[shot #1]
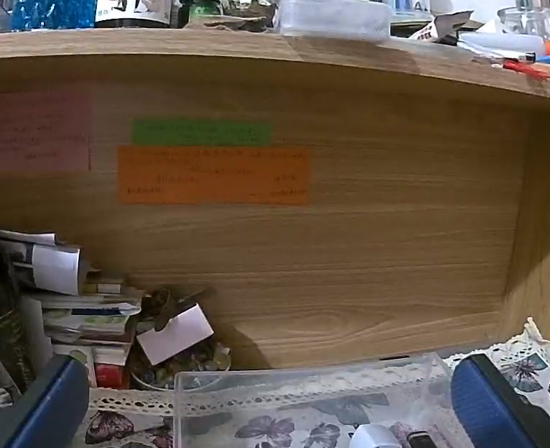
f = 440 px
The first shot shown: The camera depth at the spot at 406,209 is 522 millimeters.
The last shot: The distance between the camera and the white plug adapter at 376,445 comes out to 331 millimeters.
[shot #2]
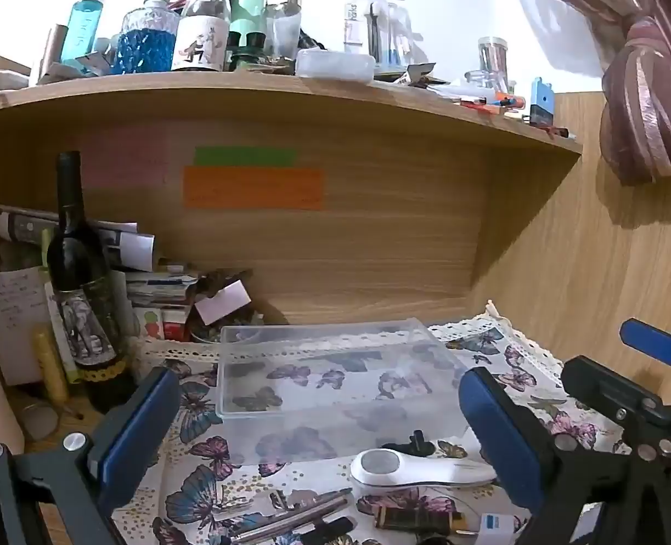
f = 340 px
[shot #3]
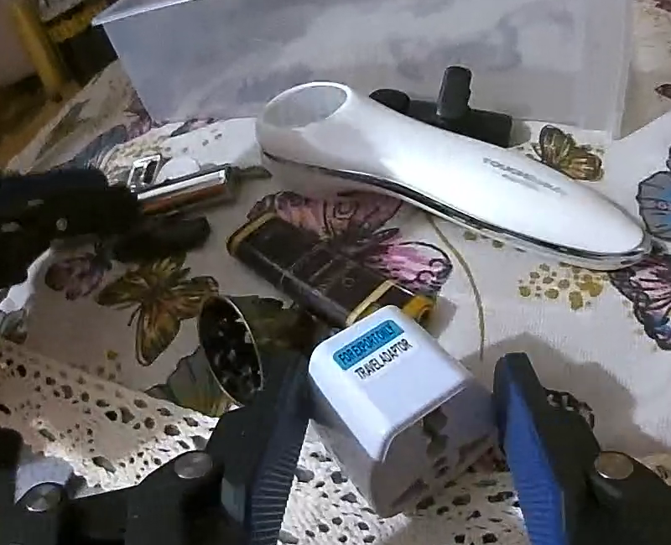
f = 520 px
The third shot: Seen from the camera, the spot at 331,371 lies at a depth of 105 millimeters.
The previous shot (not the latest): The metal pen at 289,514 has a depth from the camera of 225 millimeters.
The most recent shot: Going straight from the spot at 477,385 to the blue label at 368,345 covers 24 millimeters.
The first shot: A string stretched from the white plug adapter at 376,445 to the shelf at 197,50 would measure 326 millimeters.
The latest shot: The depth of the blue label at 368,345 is 106 millimeters.
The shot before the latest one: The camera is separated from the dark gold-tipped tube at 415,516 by 219 millimeters.
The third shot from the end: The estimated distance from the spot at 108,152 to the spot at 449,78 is 332 millimeters.
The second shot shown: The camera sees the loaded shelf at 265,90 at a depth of 240 millimeters.
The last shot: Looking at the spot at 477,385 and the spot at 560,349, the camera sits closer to the spot at 477,385.
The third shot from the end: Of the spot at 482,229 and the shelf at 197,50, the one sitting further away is the spot at 482,229.
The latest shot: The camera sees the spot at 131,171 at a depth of 250 millimeters.
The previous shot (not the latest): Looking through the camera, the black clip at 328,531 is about 212 millimeters away.
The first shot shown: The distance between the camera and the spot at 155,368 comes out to 414 millimeters.
